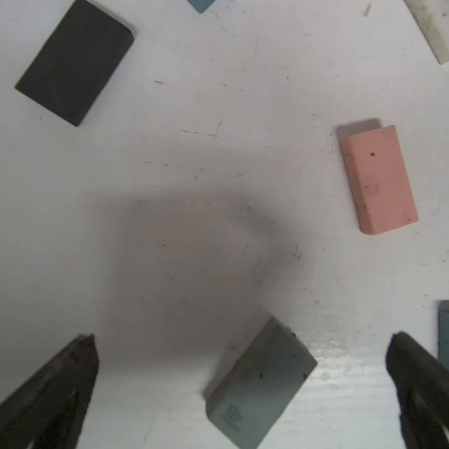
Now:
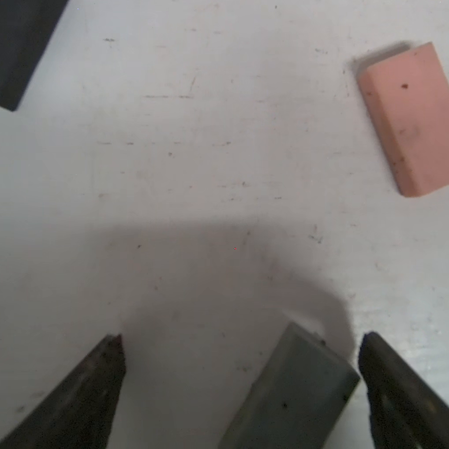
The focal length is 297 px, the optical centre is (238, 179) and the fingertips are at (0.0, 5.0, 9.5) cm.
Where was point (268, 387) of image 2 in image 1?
[249, 362]
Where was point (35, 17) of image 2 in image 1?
[107, 59]
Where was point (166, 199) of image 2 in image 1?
[188, 211]
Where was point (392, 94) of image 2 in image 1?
[363, 158]
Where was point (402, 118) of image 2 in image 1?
[368, 177]
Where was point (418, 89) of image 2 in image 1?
[381, 158]
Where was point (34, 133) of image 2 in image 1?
[91, 147]
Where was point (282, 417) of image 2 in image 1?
[258, 385]
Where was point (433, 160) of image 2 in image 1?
[385, 210]
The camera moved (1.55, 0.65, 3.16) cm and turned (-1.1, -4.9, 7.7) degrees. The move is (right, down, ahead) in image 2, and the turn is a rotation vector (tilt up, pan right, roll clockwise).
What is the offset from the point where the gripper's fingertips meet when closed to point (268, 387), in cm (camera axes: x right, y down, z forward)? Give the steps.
In image 1: (249, 362)
Lens distortion: small, but non-square pixels can throw off triangulation
Estimated depth: about 9.0 cm
Right of the camera: about 0.9 cm
Down from the camera: about 5.9 cm
Offset = (right, down, depth) - fingertips = (0.9, 5.9, 9.0) - (0.0, 5.0, 9.5) = (0.9, 0.9, -0.5) cm
Between the fingers? yes
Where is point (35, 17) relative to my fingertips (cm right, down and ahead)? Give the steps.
In image 1: (107, 59)
Lens distortion: small
With the camera's turn undone = (107, 59) rotated by (1.1, 4.9, -7.7) degrees = (121, 73)
Parallax in x = 121 - 35 = 86 px
Pixels from centre = 121 - 238 = -117 px
Depth = (focal length * move right - pixels from centre * move ahead) / parallax = (297 * 1.55 - (-117) * 3.16) / 86 = (460.35 - (-369.72)) / 86 = 830.07 / 86 = 9.7 cm
Right of the camera: about -6.6 cm
Down from the camera: about -4.9 cm
Offset = (right, down, depth) - fingertips = (-6.6, -4.9, 9.7) - (0.0, 5.0, 9.5) = (-6.6, -9.9, 0.2) cm
Between the fingers? no
